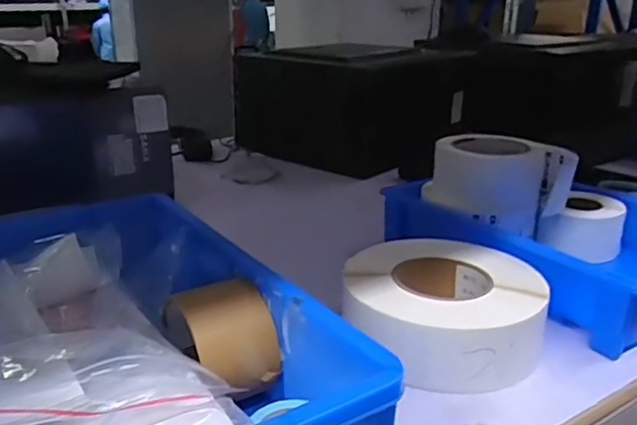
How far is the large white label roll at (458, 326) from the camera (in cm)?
47.7
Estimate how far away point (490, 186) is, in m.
0.60
